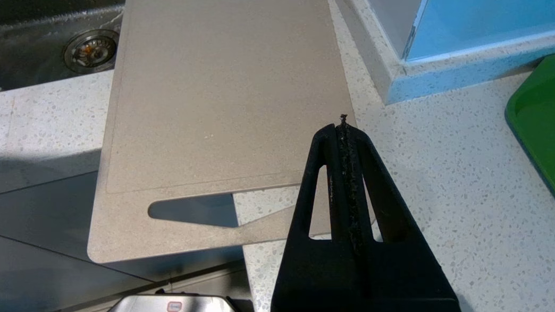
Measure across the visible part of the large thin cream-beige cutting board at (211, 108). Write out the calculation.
Actual span ≈ 24.9 cm
Edge pixels: (107, 117), (349, 97)
Span in the image = √((349 − 107)² + (117 − 97)²) = 243 px
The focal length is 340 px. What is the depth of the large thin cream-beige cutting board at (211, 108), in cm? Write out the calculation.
Distance = focal length × actual span / span in the image = 340 × 24.9 / 243 = 34.8 cm
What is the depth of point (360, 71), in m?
0.36
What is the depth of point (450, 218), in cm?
29.0
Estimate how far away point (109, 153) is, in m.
0.33
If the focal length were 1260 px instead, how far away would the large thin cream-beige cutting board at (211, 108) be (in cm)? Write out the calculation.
Distance = focal length × actual span / span in the image = 1260 × 24.9 / 243 = 129.1 cm
